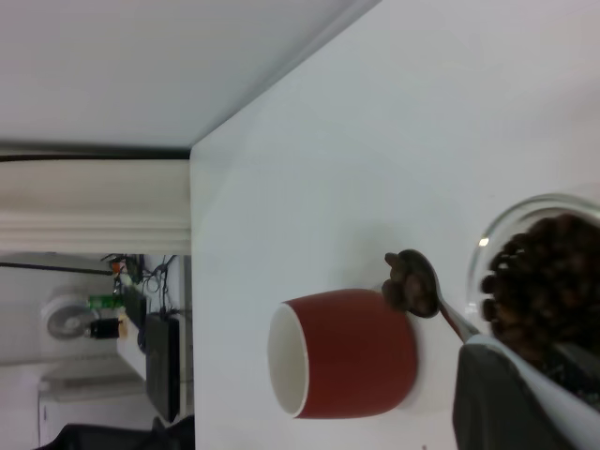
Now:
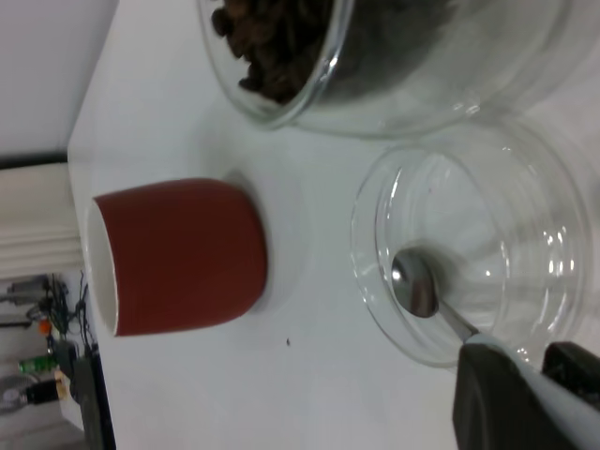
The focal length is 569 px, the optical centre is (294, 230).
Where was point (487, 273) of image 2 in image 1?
out of view
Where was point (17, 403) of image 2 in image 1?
[77, 331]
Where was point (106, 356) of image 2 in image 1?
[202, 343]
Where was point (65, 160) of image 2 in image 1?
[187, 158]
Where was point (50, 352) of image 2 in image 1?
[116, 292]
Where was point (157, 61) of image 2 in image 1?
[328, 147]
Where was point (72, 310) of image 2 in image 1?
[150, 269]
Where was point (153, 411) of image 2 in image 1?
[252, 415]
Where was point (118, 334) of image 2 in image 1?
[299, 416]
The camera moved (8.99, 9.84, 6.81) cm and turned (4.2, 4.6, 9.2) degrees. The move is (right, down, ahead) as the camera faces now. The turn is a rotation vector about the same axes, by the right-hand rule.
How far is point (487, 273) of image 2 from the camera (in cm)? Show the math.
In image 1: out of view, so can't triangulate
Estimated depth ≈ 19.0 cm
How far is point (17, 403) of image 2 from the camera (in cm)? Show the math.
In image 1: (77, 331)
Lens distortion: small
With the camera's turn undone = (77, 331) rotated by (-4.2, -4.6, -9.2) degrees = (42, 418)
Shift in x = 42 - 17 = 25 px
Pixels from centre = 42 - 294 = -252 px
Depth = (focal length × move right - pixels from centre × move ahead) / shift = (569 × 8.99 - (-252) × 6.81) / 25 = (5115.31 - (-1716.12)) / 25 = 6831.43 / 25 = 273.3 cm
